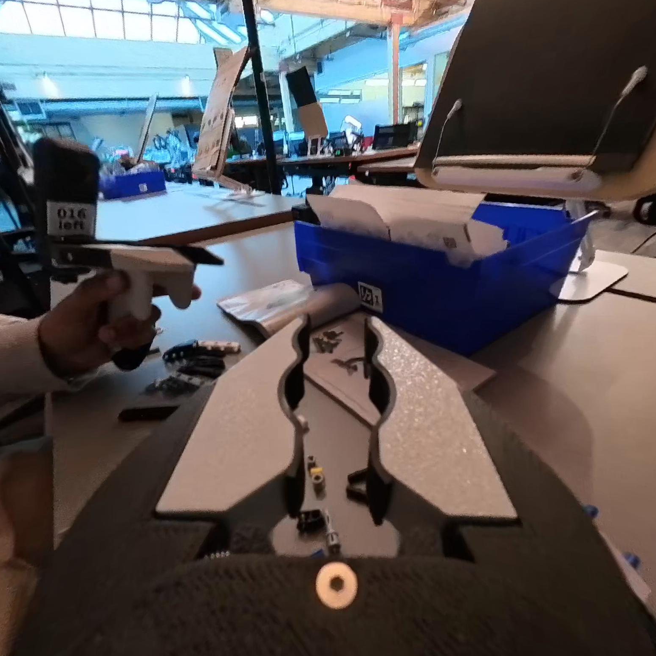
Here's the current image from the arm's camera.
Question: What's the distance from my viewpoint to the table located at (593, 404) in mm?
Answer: It's roughly 252 mm from the lens.

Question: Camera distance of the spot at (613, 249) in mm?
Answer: 2466 mm from the camera.

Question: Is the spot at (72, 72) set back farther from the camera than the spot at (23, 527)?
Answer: Yes.

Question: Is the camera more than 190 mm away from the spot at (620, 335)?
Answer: Yes.

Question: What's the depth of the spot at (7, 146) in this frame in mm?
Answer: Around 1352 mm.

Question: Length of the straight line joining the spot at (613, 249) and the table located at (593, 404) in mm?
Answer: 2982 mm

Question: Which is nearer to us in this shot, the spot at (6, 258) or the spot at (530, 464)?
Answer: The spot at (530, 464), it seems.

